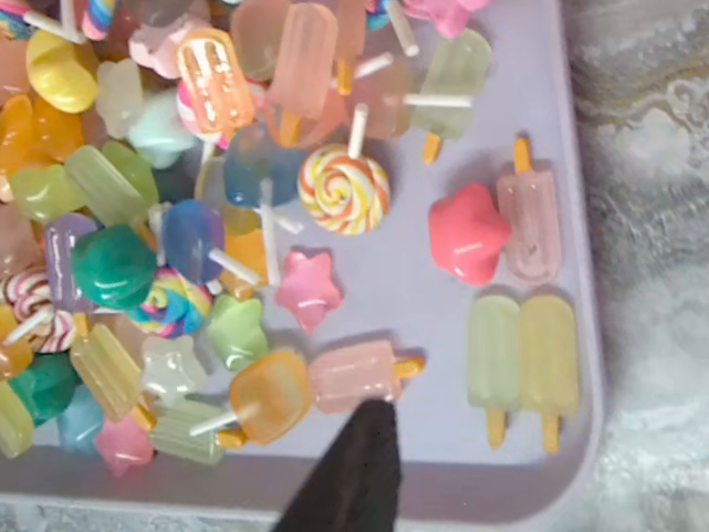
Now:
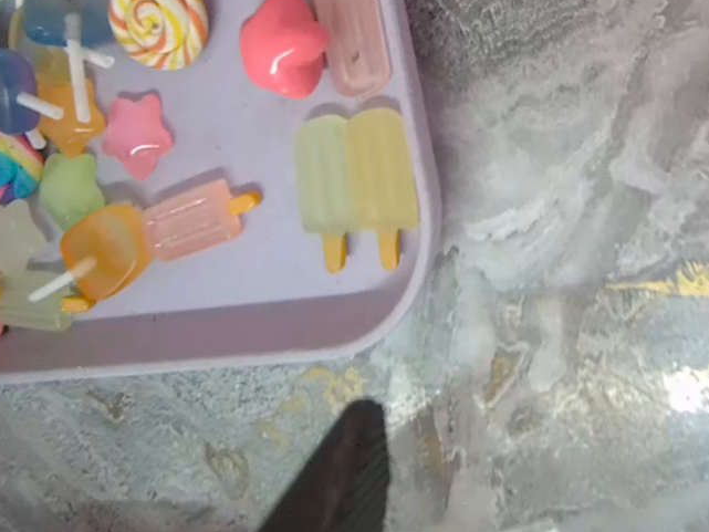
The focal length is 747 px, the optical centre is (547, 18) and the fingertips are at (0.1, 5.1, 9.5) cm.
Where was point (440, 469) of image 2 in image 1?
out of view
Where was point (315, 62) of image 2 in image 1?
[497, 252]
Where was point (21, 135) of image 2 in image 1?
[203, 283]
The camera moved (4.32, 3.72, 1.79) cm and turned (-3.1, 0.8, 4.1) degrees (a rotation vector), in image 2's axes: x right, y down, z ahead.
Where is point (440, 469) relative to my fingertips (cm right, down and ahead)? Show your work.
In image 1: out of view, so can't triangulate
Depth ≈ 19.0 cm
Right of the camera ≈ -2.7 cm
Down from the camera ≈ 10.7 cm
From the fingertips = (right, down, depth) - fingertips = (-2.7, 10.7, 19.0) - (0.1, 5.1, 9.5) = (-2.8, 5.6, 9.5) cm
If I closed now, would that point be between the fingertips? no
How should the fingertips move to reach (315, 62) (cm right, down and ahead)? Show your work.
In image 1: (497, 252)
Lens distortion: small
Corrected for the turn = (497, 252) rotated by (3.1, -0.8, -4.1) degrees = (503, 212)
Shift in x = 503 - 315 = 188 px
Pixels from centre = 503 - 547 = -44 px
Depth = (focal length × move right - pixels from centre × move ahead) / shift = (747 × 4.32 - (-44) × 1.79) / 188 = (3227.04 - (-78.76)) / 188 = 3305.8 / 188 = 17.6 cm
Right of the camera = (x - centre x) × depth / focal length = (315 - 547) × 17.6 / 747 = -5.5 cm
Down from the camera = (y - centre y) × depth / focal length = (62 - 18) × 17.6 / 747 = 1.0 cm
From the fingertips = (right, down, depth) - fingertips = (-5.5, 1.0, 17.6) - (0.1, 5.1, 9.5) = (-5.6, -4.1, 8.1) cm
If I closed now, would that point be between the fingertips? no
